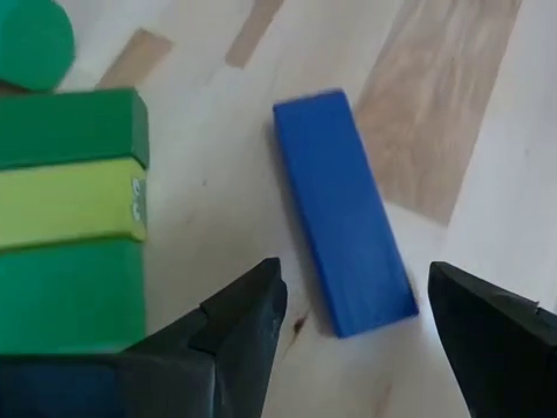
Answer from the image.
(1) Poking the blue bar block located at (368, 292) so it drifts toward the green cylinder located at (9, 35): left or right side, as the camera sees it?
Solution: right
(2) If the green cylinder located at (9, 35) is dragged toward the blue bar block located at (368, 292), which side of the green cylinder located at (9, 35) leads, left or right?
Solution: right
